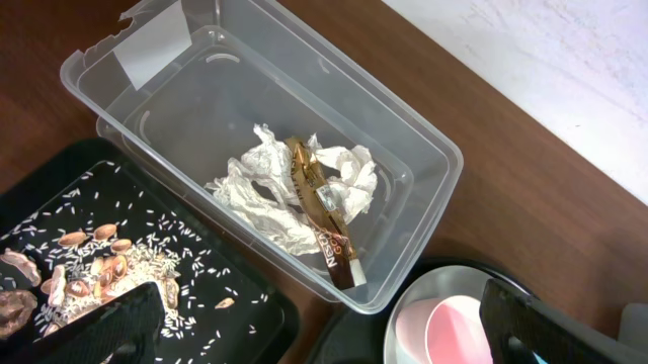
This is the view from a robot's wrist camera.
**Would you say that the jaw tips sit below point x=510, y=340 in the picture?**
No.

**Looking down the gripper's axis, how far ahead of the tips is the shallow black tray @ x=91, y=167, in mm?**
About 230 mm, forward only.

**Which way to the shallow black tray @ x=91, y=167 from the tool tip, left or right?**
Easy: left.

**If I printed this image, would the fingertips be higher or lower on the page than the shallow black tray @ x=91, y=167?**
In the image, the fingertips appear lower than the shallow black tray @ x=91, y=167.

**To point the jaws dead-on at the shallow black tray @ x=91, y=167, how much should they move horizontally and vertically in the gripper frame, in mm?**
You'd move 234 mm to the left and 58 mm down.

